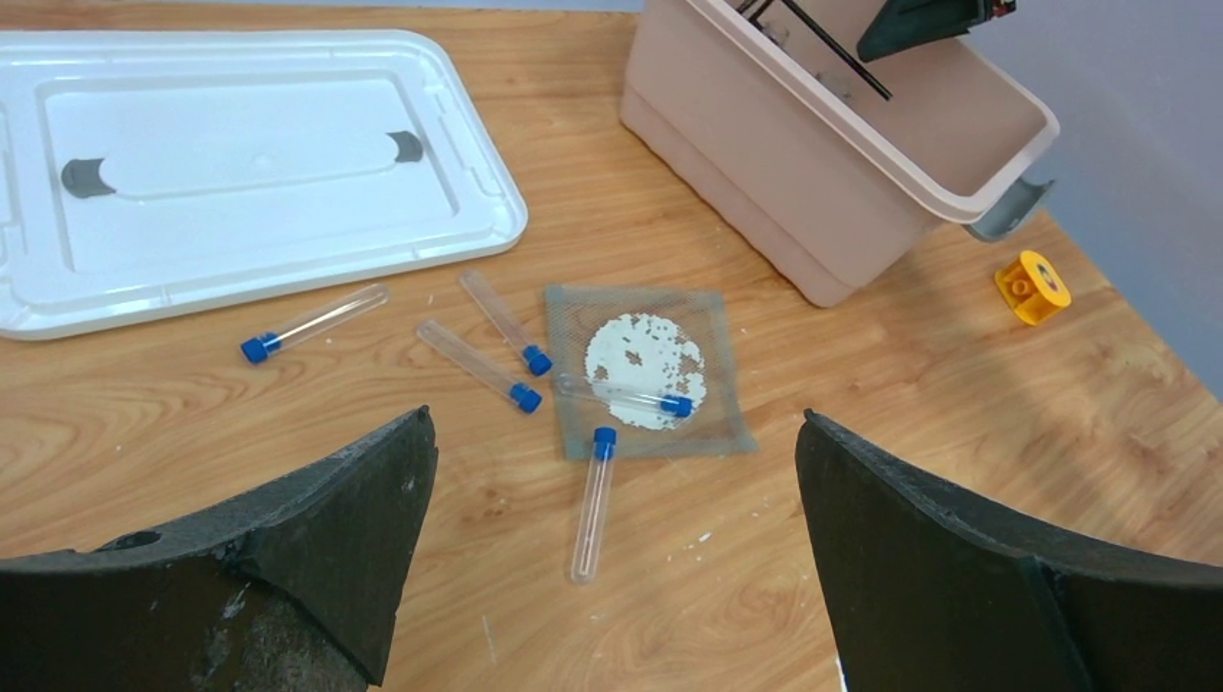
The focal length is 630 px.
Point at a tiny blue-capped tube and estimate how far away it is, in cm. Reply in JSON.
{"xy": [307, 325], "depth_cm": 35.2}
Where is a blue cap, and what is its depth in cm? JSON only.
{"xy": [537, 359], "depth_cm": 37.7}
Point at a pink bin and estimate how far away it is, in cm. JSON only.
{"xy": [834, 176], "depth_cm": 39.8}
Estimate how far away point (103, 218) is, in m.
0.344
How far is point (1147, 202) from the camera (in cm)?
64.6
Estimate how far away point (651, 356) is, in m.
0.414
